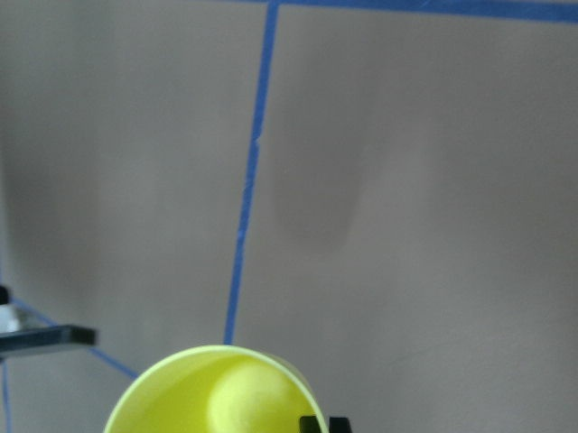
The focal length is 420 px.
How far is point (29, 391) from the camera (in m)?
0.613
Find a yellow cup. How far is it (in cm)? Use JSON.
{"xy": [208, 388], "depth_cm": 20.4}
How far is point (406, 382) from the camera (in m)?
0.315
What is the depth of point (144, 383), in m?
0.169
